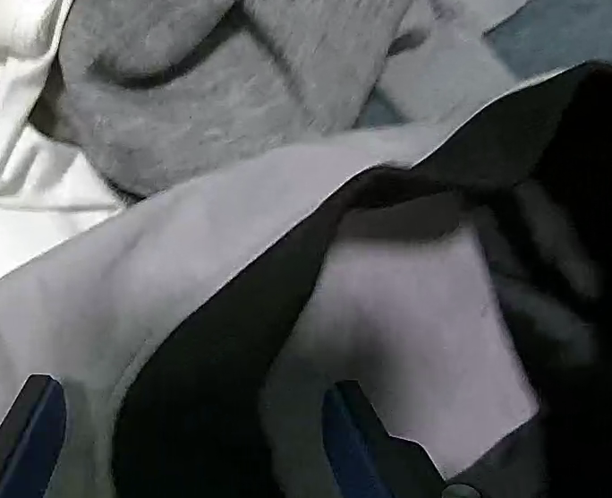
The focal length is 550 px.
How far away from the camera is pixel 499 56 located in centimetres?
27.1

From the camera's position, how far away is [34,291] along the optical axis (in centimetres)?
12.5

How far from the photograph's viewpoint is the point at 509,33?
28.4cm

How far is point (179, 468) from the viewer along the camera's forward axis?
0.126 meters

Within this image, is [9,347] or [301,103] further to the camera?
[301,103]

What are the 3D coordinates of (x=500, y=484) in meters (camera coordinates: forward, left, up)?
(0.148, -0.061, -0.069)

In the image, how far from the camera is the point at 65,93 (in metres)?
0.150

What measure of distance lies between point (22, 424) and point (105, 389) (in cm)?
3.7

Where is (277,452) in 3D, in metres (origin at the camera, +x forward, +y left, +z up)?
(0.138, 0.006, -0.053)

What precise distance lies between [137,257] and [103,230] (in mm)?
12

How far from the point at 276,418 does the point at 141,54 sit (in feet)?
0.376

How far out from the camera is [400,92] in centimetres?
22.8

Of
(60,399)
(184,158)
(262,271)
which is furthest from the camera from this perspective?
(184,158)

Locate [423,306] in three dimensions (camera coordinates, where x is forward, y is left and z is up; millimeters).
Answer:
(156, -34, -16)

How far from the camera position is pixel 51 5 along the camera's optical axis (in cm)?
14.2

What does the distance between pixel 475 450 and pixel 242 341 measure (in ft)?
0.252

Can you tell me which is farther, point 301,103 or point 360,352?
point 301,103

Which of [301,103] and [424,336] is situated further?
[301,103]

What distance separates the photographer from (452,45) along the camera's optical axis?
0.253m

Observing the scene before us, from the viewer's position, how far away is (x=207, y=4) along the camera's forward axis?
0.530 ft

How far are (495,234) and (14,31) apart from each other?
0.163 metres

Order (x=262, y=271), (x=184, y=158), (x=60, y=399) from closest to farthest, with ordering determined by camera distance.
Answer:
(x=60, y=399) → (x=262, y=271) → (x=184, y=158)

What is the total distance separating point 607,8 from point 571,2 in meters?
0.042
